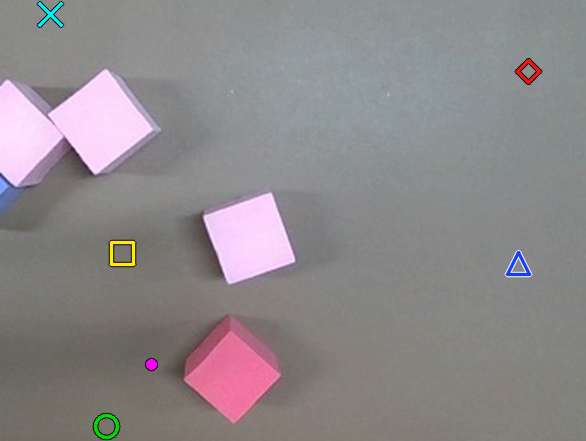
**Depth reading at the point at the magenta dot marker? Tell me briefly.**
About 0.60 metres from the camera.

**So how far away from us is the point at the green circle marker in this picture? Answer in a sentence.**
The depth is 0.61 metres.

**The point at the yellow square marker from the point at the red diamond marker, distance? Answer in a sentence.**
I get 0.39 metres.

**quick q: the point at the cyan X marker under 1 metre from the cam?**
yes

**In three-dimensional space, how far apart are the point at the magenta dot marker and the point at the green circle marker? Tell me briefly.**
0.08 metres

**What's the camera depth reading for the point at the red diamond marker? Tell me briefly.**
Approximately 0.60 metres.

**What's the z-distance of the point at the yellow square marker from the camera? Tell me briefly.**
0.59 metres from the camera.

